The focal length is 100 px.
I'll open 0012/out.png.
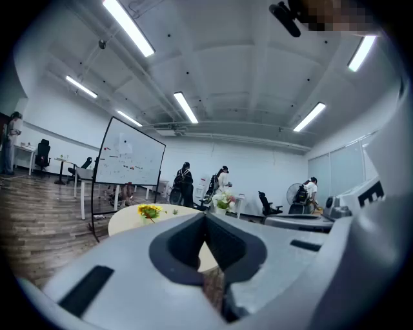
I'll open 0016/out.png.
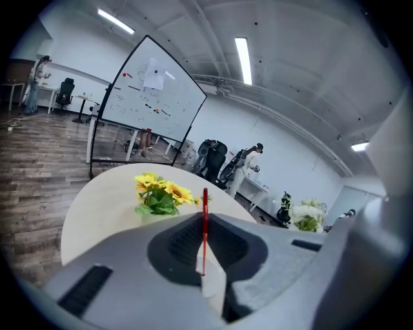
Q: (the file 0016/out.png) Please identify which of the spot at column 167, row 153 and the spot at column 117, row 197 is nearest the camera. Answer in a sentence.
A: The spot at column 117, row 197 sits closer.
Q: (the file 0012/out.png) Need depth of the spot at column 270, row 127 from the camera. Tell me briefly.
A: 3.21m from the camera.
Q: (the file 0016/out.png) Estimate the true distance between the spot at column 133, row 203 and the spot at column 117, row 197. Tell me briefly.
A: Roughly 0.06m.
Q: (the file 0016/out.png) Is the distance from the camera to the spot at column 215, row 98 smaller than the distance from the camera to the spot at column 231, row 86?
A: Nope.
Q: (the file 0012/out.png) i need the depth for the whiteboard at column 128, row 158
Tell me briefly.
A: Looks like 1.24m.
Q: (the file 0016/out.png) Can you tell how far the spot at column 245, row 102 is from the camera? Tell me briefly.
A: About 2.56m from the camera.
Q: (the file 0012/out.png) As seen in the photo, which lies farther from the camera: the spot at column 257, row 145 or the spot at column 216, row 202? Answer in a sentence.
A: My answer is the spot at column 257, row 145.
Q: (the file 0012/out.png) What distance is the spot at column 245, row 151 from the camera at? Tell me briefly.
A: Looks like 3.53m.
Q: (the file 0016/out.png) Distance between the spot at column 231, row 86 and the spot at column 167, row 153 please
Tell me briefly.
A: approx 3.05m
